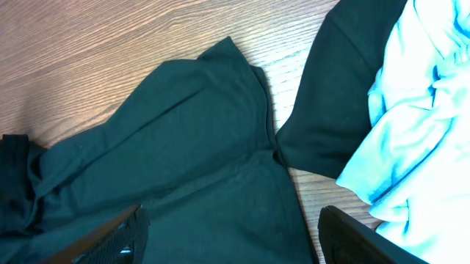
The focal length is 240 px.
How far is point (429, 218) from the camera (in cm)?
22.1
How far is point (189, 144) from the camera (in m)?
0.313
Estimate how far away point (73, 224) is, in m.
0.362
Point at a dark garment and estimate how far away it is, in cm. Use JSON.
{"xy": [320, 136], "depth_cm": 26.1}
